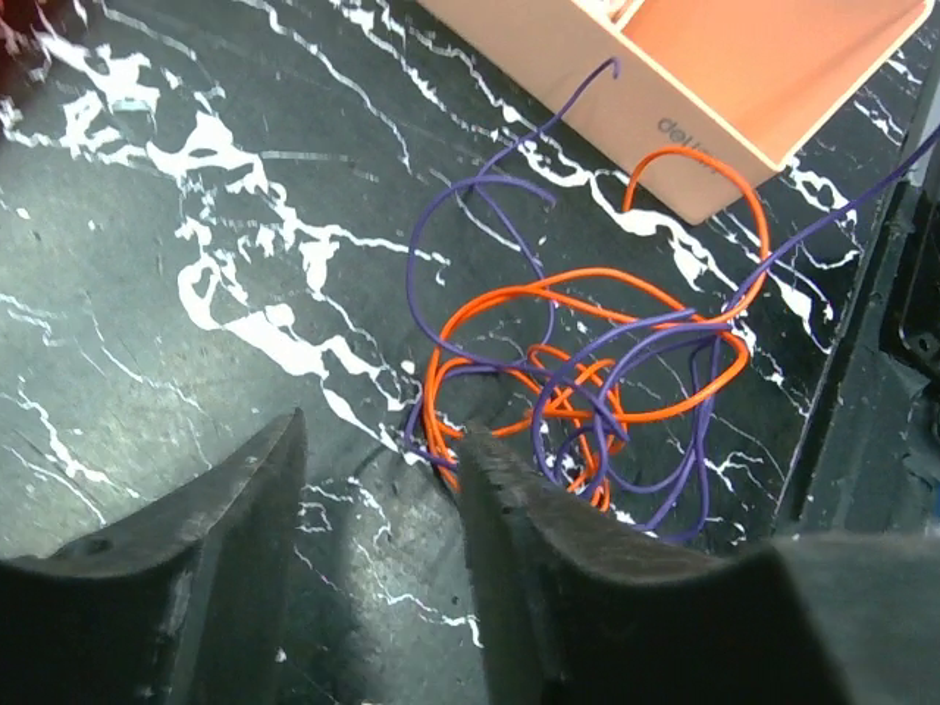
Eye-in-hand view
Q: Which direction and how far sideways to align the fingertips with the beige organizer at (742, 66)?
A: I'd say 16 centimetres to the right.
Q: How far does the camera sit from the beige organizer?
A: The beige organizer sits about 27 centimetres away.
